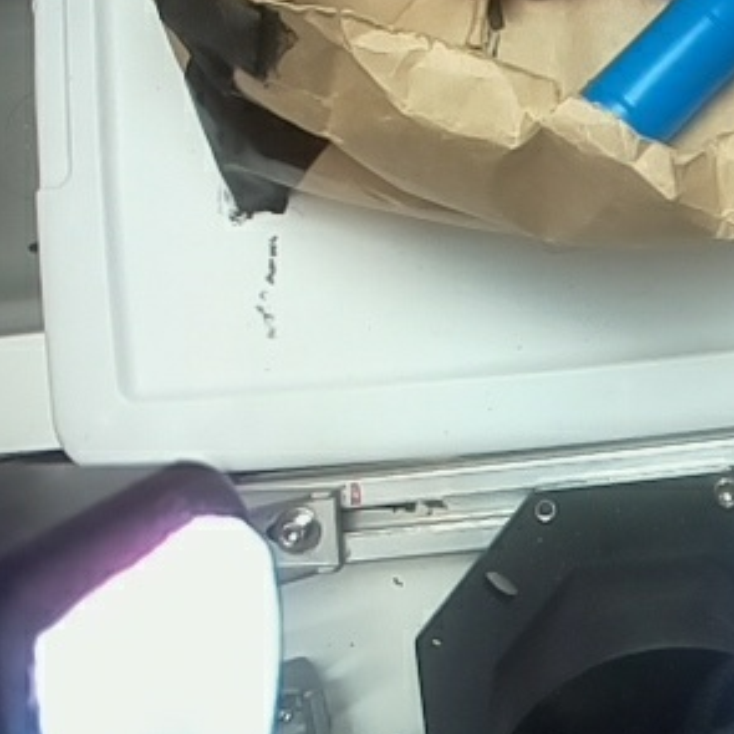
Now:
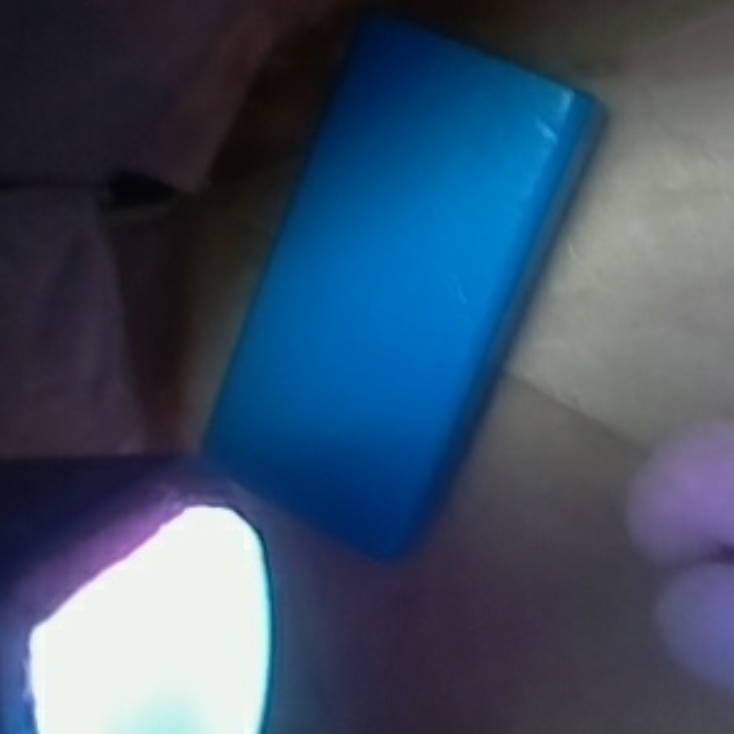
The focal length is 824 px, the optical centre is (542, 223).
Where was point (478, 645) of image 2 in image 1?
out of view
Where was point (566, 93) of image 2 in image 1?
out of view
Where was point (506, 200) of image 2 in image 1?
out of view
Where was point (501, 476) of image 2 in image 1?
out of view
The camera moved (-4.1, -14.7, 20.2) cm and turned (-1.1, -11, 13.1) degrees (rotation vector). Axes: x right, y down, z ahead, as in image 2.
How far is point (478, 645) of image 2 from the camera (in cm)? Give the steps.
Same point in image 1: out of view, so can't triangulate
Estimated depth ≈ 11.8 cm
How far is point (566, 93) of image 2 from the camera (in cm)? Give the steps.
Same point in image 1: out of view, so can't triangulate
Estimated depth ≈ 10.2 cm
